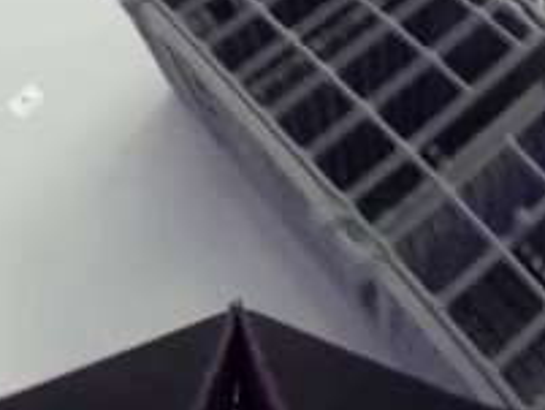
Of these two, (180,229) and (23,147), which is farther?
(23,147)

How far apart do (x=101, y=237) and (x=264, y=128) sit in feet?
0.50

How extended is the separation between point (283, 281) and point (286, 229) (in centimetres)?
2.3

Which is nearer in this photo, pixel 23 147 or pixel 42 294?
pixel 42 294

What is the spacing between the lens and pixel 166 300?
10.25 inches

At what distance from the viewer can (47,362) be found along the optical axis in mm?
258

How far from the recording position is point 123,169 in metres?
0.29

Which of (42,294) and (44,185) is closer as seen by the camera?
(42,294)

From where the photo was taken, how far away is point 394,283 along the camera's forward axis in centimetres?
13.0

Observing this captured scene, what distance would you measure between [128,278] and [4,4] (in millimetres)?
212

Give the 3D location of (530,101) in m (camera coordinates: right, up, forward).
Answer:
(0.062, 0.024, 0.137)

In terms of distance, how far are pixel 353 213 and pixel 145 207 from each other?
0.16 m

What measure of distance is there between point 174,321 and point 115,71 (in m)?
0.14

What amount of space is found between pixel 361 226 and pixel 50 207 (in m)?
0.20

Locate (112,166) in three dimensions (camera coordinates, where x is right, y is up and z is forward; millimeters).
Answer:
(-77, 18, 291)

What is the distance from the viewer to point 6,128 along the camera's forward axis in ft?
1.02

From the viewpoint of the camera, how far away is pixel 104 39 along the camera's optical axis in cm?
32.3

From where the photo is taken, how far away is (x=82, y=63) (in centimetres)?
31.9

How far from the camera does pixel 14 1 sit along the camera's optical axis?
352mm

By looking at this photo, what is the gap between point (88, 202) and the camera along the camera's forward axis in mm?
285

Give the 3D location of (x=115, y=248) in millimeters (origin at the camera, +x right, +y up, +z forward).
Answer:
(-71, -20, 274)
